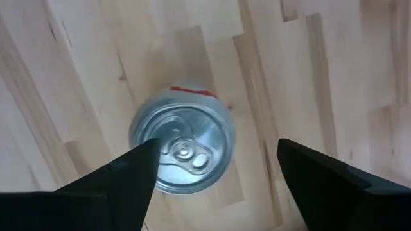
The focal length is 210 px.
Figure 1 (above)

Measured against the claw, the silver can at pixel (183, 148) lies left.
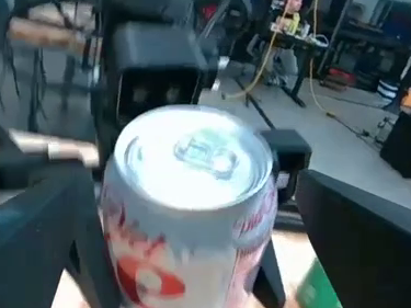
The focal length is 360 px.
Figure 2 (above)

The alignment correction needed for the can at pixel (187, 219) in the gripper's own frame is 3 mm left and 8 mm down.
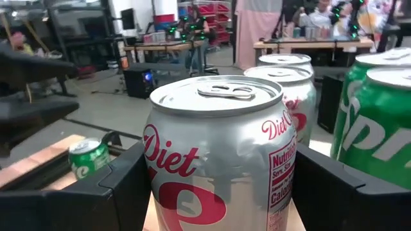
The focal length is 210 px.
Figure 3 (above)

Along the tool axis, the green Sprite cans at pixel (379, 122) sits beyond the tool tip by 29 mm.
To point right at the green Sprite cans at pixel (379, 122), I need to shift 104 mm right and 3 mm up.
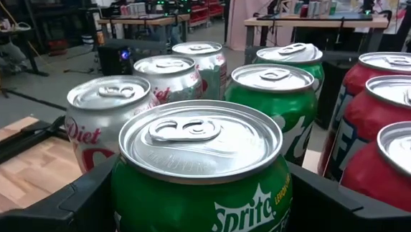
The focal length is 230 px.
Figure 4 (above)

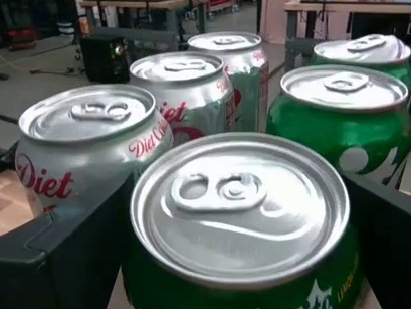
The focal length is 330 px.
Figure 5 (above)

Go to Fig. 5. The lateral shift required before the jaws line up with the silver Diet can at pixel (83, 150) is 54 mm left.
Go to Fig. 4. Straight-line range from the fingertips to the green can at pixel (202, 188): 45 mm.
